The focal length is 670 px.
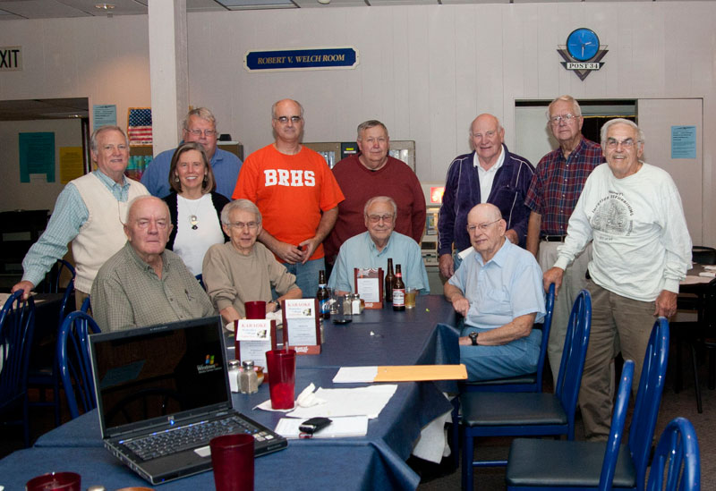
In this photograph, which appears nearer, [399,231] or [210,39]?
[399,231]

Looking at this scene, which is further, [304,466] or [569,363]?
[569,363]

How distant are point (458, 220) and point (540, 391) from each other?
1.41 m

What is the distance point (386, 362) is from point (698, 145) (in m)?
5.67

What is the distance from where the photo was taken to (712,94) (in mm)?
6660

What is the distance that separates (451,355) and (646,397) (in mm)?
1195

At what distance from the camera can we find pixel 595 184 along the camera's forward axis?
133 inches

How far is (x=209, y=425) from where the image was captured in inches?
65.7

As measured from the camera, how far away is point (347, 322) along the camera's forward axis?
316cm

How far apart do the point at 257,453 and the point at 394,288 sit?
2.26m

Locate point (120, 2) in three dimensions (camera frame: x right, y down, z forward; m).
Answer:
(-2.35, -2.41, 6.64)

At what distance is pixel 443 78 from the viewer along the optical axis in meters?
6.86

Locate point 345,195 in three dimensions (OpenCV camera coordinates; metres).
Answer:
(-0.09, -0.34, 4.56)

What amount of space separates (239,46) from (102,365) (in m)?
5.98

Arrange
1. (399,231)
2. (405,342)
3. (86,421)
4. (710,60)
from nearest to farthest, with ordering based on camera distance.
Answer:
(86,421), (405,342), (399,231), (710,60)

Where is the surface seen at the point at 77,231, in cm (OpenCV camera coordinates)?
(-140, -7, 334)

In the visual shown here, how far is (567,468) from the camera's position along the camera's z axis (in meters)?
2.12

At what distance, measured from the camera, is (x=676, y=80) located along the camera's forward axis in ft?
21.9

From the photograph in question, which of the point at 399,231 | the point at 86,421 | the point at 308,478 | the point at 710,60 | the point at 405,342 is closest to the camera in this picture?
the point at 308,478

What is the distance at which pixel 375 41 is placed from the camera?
6867mm

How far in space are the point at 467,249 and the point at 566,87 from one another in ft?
11.4

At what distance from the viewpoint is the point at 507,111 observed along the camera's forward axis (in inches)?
268
